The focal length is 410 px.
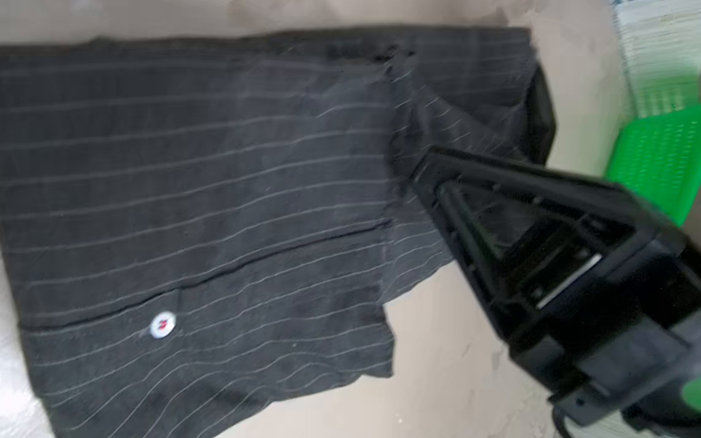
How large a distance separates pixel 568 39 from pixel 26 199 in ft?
1.94

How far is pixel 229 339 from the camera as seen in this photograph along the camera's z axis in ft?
0.65

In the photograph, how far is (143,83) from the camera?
0.484ft

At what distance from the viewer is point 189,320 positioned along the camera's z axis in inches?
6.93

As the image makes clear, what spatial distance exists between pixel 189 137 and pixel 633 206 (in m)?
0.17

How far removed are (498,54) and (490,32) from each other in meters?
0.02

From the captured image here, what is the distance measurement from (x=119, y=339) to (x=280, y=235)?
3.61 inches

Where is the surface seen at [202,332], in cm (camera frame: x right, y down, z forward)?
(-7.0, 5.0, 18.3)

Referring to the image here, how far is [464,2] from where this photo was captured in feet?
1.27

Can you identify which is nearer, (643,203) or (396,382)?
(643,203)

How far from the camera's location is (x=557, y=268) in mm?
189

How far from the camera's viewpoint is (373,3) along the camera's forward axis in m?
0.30

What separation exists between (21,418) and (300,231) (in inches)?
6.21

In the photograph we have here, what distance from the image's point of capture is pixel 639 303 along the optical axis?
17.6cm

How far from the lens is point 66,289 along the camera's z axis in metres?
0.14

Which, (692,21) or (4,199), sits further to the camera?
(692,21)

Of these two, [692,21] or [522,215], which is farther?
[692,21]

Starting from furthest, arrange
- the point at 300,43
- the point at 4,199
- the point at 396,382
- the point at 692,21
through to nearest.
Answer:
the point at 692,21 > the point at 396,382 > the point at 300,43 > the point at 4,199

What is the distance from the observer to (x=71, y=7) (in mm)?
154

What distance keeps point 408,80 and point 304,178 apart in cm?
9.4

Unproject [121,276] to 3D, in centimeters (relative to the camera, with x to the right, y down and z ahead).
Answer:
(-9.2, 2.2, 14.8)

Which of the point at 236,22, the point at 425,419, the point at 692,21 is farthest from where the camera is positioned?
the point at 692,21

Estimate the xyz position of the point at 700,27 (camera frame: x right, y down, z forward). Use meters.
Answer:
(0.442, -0.234, 0.698)
